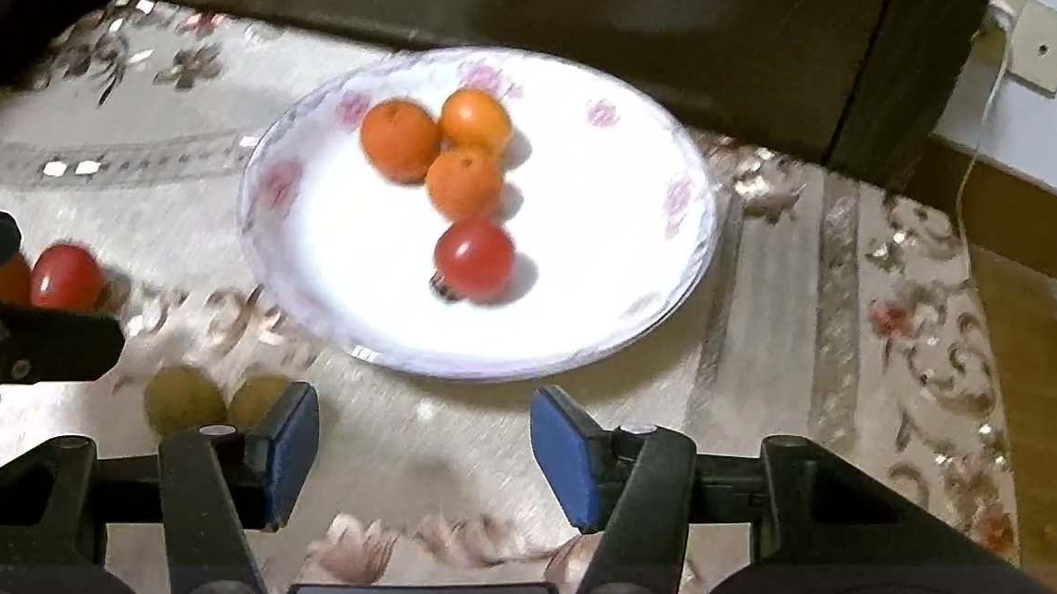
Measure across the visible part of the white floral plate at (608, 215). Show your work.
Real span ≈ 17.4 cm
Opposite edges: (239, 214), (716, 214)
Apparent span = 716 − 239 = 477 px
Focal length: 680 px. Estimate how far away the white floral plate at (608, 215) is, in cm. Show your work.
Distance from the camera = focal length × real span ÷ apparent span = 680 × 17.4 ÷ 477 = 24.8 cm
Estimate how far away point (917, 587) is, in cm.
4.8
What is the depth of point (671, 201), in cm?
25.5
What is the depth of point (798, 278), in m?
0.25
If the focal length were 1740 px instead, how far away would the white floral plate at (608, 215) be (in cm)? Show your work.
Distance from the camera = focal length × real span ÷ apparent span = 1740 × 17.4 ÷ 477 = 63.5 cm
